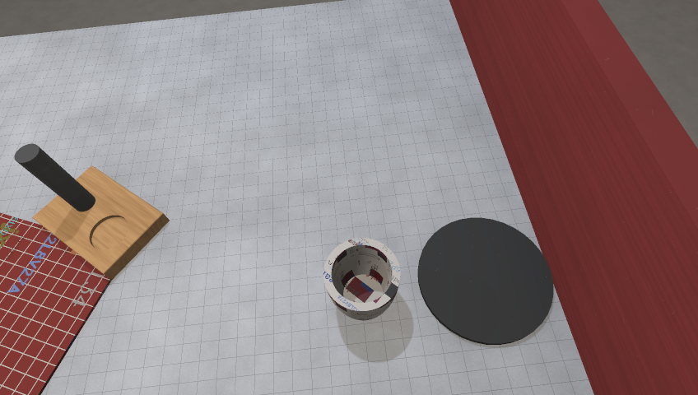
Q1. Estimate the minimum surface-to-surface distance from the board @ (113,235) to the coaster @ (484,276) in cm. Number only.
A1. 19.6

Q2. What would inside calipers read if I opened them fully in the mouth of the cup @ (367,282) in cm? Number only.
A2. 3.7

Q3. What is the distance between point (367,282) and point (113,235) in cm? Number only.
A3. 19.5

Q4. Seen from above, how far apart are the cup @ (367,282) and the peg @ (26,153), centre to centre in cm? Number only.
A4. 22.9

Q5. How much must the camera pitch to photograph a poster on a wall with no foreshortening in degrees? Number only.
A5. 59

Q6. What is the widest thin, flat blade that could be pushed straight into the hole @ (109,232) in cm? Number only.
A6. 2.9

